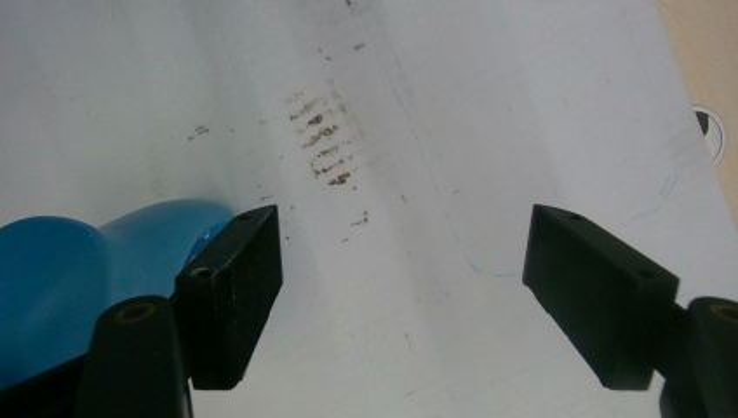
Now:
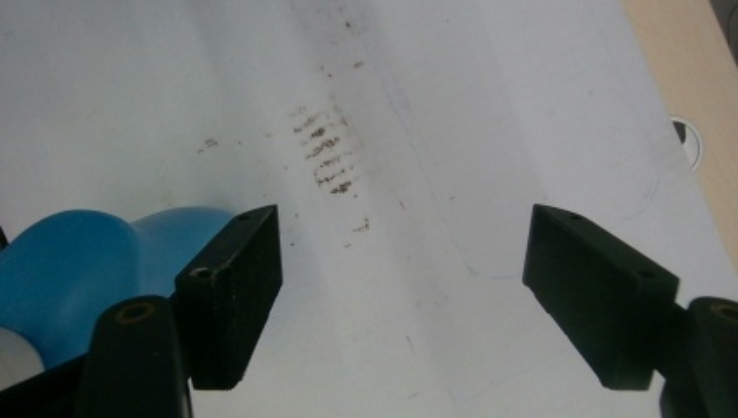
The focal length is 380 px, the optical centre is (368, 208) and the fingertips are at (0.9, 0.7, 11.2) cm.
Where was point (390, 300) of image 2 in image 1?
[389, 296]
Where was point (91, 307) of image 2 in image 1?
[61, 319]
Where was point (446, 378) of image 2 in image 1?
[445, 376]
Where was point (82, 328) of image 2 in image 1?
[47, 343]
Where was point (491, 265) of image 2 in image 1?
[494, 262]
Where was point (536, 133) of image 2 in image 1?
[549, 123]
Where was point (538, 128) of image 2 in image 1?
[551, 117]
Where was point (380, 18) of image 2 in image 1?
out of view
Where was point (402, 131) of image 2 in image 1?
[405, 119]
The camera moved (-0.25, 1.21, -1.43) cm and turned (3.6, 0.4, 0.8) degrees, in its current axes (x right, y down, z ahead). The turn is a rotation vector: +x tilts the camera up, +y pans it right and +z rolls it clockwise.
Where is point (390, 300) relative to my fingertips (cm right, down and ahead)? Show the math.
Match in image 1: (389, 296)
Lens distortion: small
With the camera's turn undone = (389, 296) rotated by (-3.6, -0.4, -0.8) degrees = (388, 321)
Shift in y = 321 - 300 = 21 px
Pixels from centre = 321 - 208 = 113 px
Depth = (focal length * move down - pixels from centre * move ahead) / shift = (380 * 1.21 - 113 * (-1.43)) / 21 = (459.8 - (-161.59)) / 21 = 621.39 / 21 = 29.6 cm
Right of the camera = (x - centre x) * depth / focal length = (390 - 368) * 29.6 / 380 = 1.7 cm
Down from the camera = (y - centre y) * depth / focal length = (300 - 208) * 29.6 / 380 = 7.2 cm
Offset = (right, down, depth) - fingertips = (1.7, 7.2, 29.6) - (0.9, 0.7, 11.2) = (0.8, 6.5, 18.4) cm
Would closing now pinch that exact spot? no
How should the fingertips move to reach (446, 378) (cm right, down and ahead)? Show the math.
Match in image 1: (445, 376)
Lens distortion: small
With the camera's turn undone = (445, 376) rotated by (-3.6, -0.4, -0.8) degrees = (447, 404)
Shift in y = 404 - 378 = 26 px
Pixels from centre = 404 - 208 = 196 px
Depth = (focal length * move down - pixels from centre * move ahead) / shift = (380 * 1.21 - 196 * (-1.43)) / 26 = (459.8 - (-280.28)) / 26 = 740.08 / 26 = 28.5 cm
Right of the camera: about 5.9 cm
Down from the camera: about 12.9 cm
Offset = (right, down, depth) - fingertips = (5.9, 12.9, 28.5) - (0.9, 0.7, 11.2) = (5.0, 12.2, 17.3) cm
Would closing now pinch that exact spot? no
